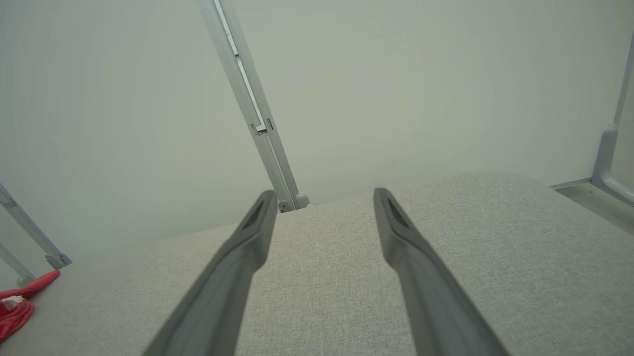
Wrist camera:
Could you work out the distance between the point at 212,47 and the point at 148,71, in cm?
19.2 centimetres
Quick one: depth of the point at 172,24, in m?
0.593 metres
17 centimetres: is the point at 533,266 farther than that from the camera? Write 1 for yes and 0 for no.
1
